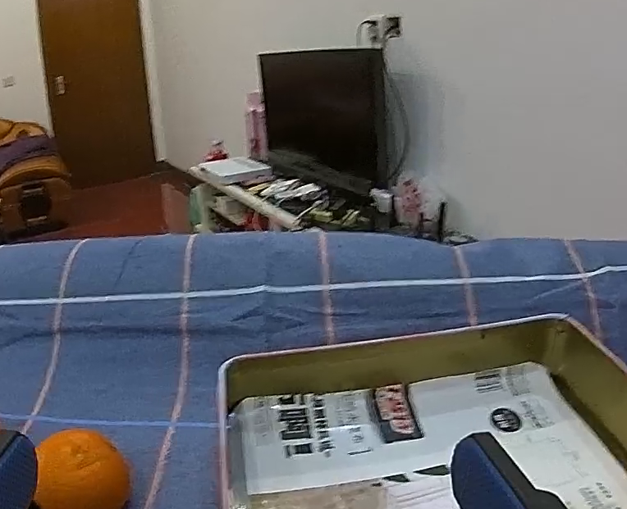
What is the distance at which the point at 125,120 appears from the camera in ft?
13.38

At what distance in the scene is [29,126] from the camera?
10.911 feet

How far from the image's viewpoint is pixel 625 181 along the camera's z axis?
100.0 centimetres

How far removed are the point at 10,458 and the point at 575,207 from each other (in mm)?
1292

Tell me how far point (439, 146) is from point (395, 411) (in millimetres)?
1369

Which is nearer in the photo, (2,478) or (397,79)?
(2,478)

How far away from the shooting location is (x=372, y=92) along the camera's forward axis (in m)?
1.50

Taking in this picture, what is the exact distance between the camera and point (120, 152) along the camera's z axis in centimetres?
413.8

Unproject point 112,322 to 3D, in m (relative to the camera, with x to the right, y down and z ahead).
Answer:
(-0.129, 0.043, 0.305)

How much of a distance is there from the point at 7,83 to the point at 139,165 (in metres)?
1.41

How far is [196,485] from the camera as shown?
0.22 metres

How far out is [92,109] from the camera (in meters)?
3.88

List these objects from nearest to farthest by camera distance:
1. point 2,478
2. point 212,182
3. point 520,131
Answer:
point 2,478
point 520,131
point 212,182

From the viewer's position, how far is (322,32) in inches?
75.15

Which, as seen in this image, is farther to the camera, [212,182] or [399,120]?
[212,182]

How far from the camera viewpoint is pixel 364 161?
162.8 cm

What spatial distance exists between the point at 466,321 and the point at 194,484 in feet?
0.61

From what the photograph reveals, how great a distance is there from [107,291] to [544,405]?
0.28 metres

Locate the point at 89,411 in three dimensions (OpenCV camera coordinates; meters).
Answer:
(-0.130, 0.092, 0.264)

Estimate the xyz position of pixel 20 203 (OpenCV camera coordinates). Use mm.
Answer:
(-1842, -354, 2803)

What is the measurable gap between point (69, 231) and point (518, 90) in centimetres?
280.2

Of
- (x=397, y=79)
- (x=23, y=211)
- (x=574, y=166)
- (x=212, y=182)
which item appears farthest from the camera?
(x=23, y=211)

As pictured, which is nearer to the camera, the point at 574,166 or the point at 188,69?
the point at 574,166
